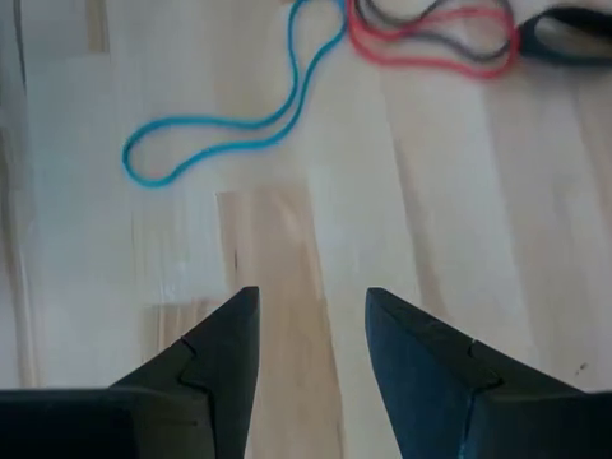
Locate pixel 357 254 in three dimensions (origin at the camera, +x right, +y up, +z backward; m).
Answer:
(0.023, -0.012, -0.194)

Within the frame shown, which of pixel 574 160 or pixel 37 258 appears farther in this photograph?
pixel 574 160

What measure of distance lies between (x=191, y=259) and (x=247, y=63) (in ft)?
0.328

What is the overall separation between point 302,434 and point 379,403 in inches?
1.45

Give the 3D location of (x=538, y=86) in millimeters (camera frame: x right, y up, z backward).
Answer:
(113, 70, -209)

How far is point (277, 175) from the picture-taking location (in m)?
0.196

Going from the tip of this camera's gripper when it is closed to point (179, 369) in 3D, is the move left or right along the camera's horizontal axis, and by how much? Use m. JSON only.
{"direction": "left", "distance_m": 0.022}

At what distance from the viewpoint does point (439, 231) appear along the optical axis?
19.7 cm

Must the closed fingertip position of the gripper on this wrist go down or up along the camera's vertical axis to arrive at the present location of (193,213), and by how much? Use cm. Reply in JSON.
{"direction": "up", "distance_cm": 2.8}

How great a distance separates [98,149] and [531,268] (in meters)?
0.212

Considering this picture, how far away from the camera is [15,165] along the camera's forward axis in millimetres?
190

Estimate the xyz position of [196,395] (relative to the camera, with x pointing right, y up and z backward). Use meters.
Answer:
(-0.015, -0.022, -0.054)

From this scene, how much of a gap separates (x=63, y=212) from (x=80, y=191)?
1.3 cm

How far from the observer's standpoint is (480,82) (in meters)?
0.207

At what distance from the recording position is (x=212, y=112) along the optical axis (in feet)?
0.650

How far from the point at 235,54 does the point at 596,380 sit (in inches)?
8.92

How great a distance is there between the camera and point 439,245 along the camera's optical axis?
0.644ft

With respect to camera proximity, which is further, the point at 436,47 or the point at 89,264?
the point at 436,47

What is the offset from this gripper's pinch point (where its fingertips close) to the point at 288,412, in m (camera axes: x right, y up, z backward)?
(-0.010, -0.062, -0.073)

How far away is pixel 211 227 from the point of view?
0.191 m

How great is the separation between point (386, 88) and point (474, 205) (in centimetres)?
7.0

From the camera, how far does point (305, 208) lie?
19.5cm

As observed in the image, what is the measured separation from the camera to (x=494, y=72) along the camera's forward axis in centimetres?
20.8

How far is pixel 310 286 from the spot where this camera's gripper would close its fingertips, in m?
0.081
